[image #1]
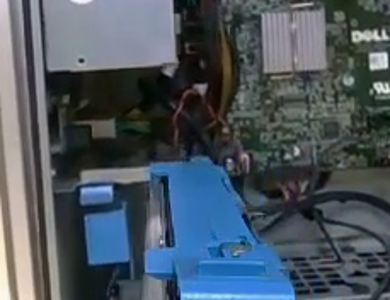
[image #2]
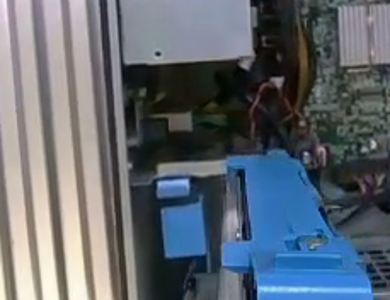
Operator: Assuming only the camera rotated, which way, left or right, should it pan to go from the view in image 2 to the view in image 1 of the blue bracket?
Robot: right
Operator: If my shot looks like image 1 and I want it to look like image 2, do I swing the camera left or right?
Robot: left
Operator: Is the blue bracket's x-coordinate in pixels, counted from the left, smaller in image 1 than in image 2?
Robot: yes
